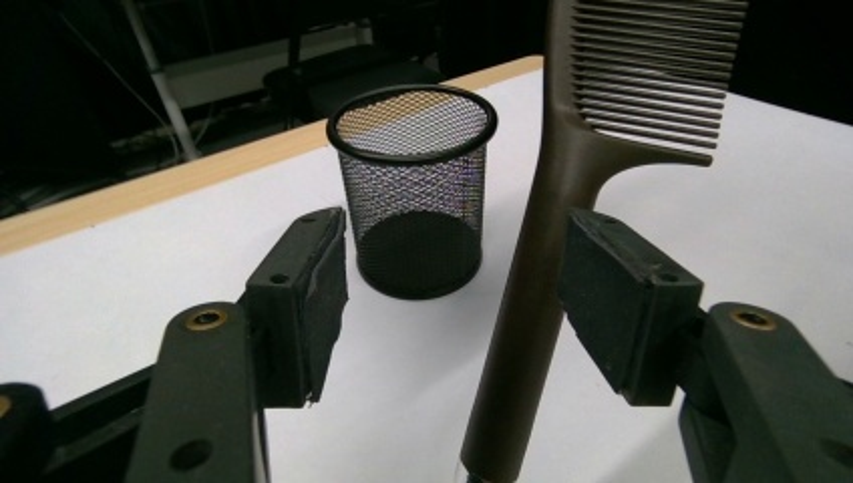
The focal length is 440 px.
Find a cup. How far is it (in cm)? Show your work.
Pixel: (409, 133)
Opposite edges: (411, 87), (411, 298)
Size in the image = 298 - 87 = 211 px
Actual size ≈ 12.7 cm
Distance from the camera = focal length · actual size / size in the image = 440 · 12.7 / 211 = 26.5 cm
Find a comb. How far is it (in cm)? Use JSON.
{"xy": [638, 55], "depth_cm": 12.3}
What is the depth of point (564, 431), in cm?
19.9
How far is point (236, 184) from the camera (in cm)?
37.2
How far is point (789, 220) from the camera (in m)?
0.31
